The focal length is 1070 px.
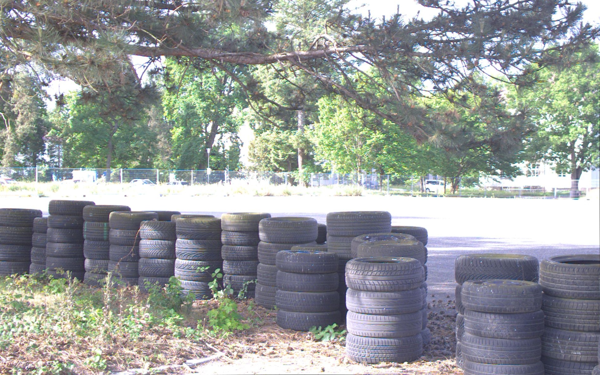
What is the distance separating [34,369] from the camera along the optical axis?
7.50 meters

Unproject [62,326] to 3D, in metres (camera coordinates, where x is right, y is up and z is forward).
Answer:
(-1.85, -1.11, 8.39)

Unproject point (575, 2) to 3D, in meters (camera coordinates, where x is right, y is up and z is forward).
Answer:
(2.97, 1.93, 11.47)

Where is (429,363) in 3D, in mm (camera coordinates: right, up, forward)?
(1051, -1430, 8574)

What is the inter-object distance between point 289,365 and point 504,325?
2.03 meters

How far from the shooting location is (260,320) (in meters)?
10.5

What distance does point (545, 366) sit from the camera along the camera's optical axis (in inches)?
296

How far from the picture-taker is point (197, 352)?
869 centimetres

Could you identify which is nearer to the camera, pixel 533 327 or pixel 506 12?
pixel 533 327

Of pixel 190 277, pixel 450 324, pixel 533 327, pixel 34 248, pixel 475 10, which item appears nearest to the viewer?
pixel 533 327

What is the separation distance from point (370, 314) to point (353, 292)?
186cm

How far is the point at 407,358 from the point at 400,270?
0.70 m

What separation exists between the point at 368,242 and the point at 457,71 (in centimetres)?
183

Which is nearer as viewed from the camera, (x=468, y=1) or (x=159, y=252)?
(x=468, y=1)

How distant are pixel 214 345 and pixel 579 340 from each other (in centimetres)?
313

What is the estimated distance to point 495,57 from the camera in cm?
1046

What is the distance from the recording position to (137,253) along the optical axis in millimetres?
13297

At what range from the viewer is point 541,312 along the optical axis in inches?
293

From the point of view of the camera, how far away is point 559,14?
38.0ft

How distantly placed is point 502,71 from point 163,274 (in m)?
4.91

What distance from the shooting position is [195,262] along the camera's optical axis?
492 inches

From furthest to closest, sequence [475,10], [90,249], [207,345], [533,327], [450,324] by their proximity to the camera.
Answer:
[90,249] → [475,10] → [450,324] → [207,345] → [533,327]

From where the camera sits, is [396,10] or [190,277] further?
[190,277]
